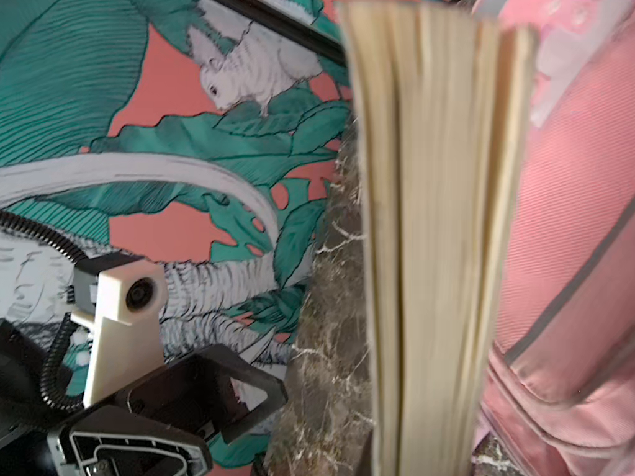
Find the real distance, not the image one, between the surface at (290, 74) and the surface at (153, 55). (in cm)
22.5
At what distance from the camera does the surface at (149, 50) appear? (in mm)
731
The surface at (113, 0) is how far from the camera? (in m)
0.712
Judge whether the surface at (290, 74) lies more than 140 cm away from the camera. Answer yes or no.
No.
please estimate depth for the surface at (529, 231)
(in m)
0.270
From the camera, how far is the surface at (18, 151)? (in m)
0.683
